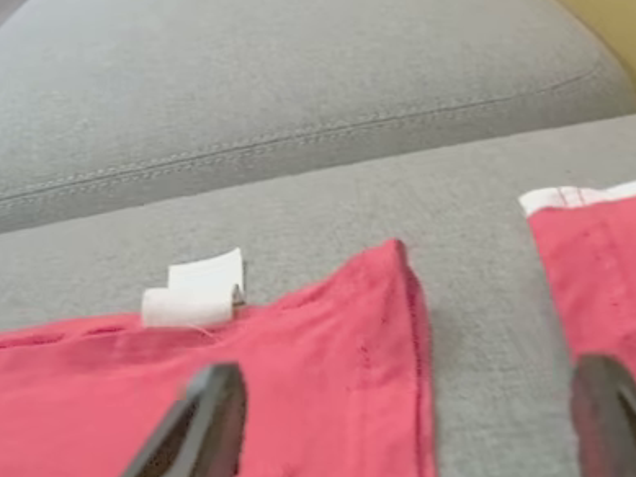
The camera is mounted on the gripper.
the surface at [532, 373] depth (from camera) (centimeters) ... 19.6
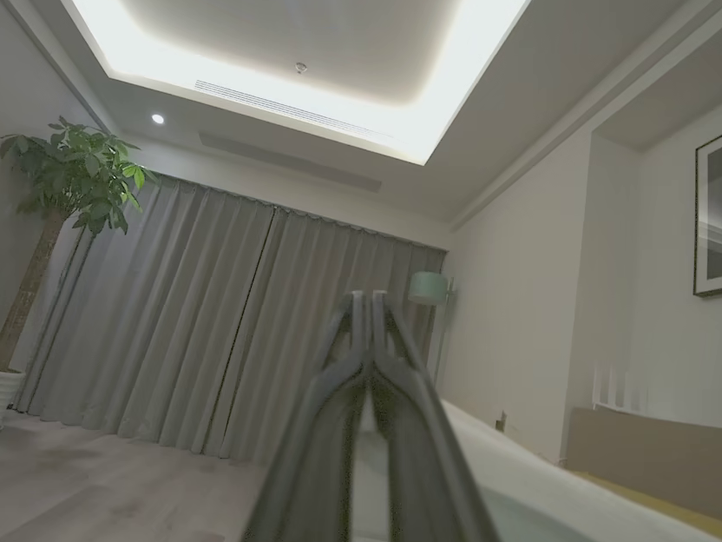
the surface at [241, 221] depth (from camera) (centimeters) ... 355.2
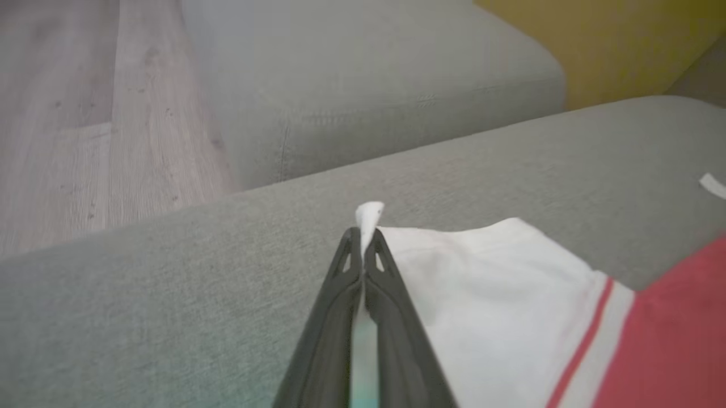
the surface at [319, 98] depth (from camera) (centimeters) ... 29.5
